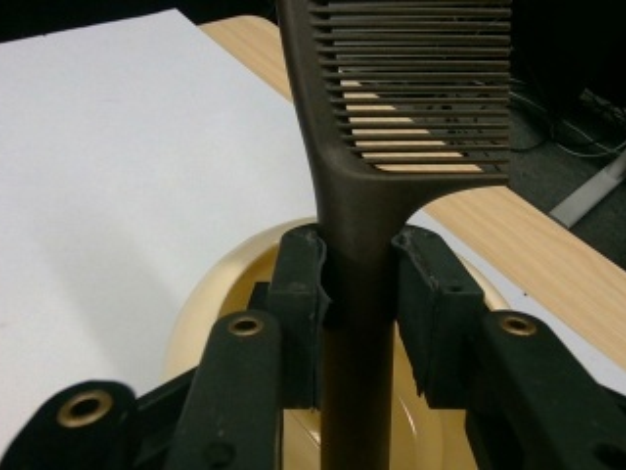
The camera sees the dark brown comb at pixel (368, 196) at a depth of 86 mm.
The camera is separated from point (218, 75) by 355 mm.
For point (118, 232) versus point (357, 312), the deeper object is point (118, 232).
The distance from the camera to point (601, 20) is 1182 mm.
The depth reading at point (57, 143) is 282 mm.
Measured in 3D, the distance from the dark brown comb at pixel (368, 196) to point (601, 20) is 1490 mm.
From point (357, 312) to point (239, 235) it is 167 mm.
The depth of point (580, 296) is 274 mm.
